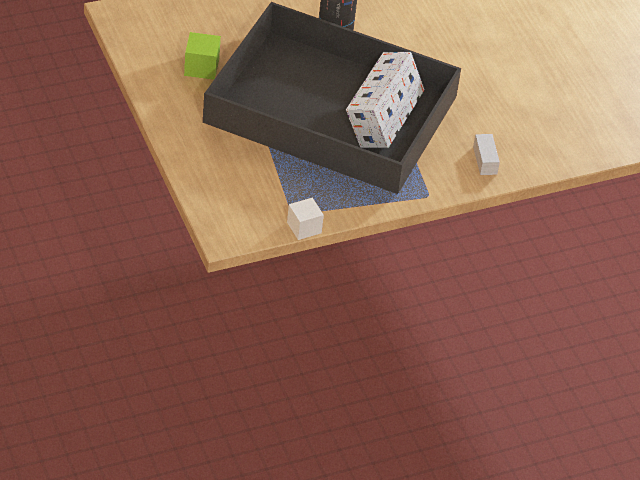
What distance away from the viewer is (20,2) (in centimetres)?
570.4

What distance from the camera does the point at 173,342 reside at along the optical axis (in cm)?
495.4

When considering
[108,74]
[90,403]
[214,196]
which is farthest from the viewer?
[108,74]

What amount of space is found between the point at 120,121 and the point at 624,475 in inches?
60.29

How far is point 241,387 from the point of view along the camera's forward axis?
16.012ft

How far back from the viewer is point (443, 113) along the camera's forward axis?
13.888 feet

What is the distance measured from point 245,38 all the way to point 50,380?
3.340ft

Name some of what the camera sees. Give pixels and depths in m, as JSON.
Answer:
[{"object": "cube", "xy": [305, 218], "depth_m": 3.973}]

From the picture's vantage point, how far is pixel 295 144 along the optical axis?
412.4 cm

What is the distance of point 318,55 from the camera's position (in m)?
4.342

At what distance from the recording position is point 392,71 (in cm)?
417.6

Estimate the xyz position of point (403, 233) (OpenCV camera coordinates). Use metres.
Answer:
(0.197, -0.015, 5.245)

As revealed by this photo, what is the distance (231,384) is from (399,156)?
92.7 centimetres

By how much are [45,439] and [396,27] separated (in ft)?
3.826

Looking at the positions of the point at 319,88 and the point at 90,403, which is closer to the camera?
the point at 319,88

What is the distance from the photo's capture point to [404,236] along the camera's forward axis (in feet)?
17.187

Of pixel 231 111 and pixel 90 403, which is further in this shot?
pixel 90 403

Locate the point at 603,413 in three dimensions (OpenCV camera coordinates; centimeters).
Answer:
(62.6, 38.3, 491.3)
